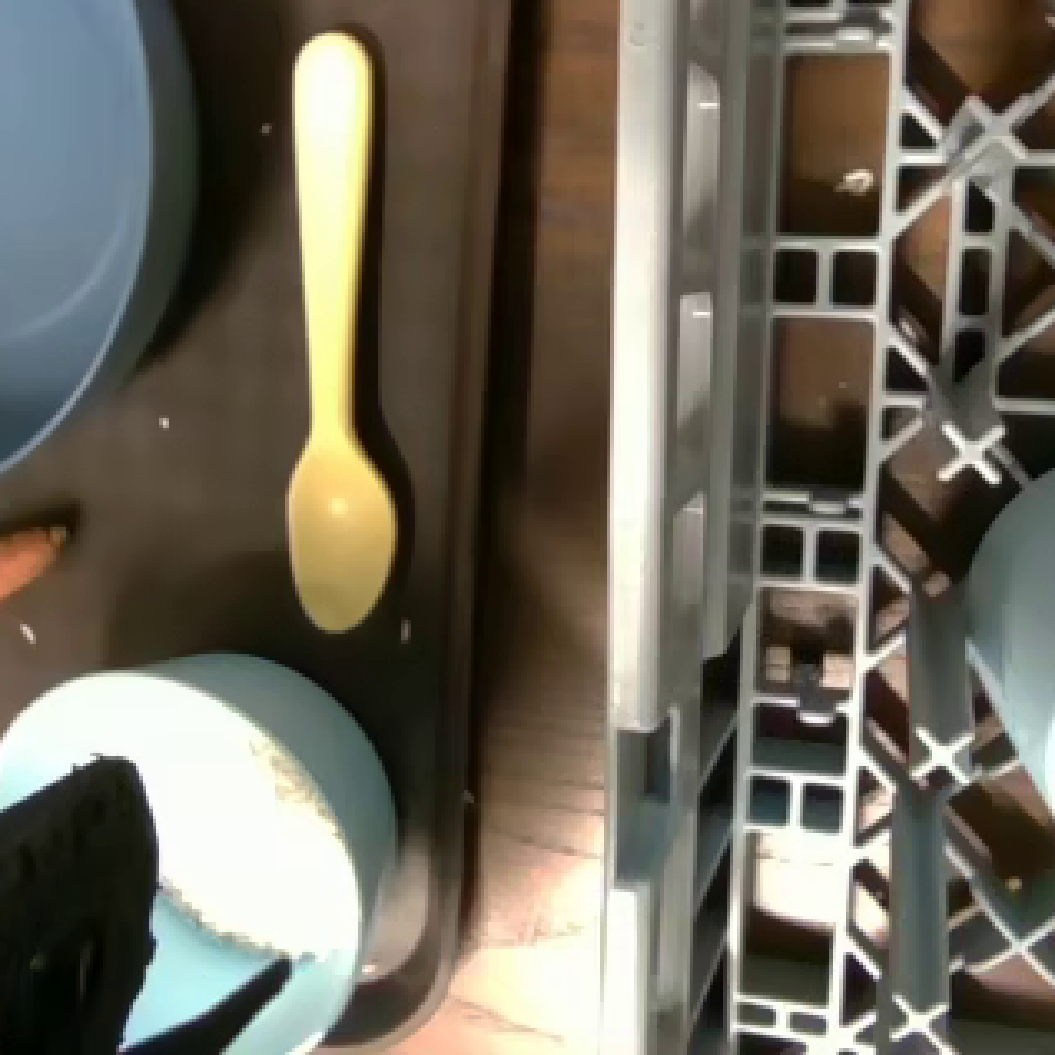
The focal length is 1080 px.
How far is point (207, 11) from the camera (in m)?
0.291
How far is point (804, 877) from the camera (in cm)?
29.3
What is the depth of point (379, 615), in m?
0.310
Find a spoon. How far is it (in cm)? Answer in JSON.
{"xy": [340, 509], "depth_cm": 30.0}
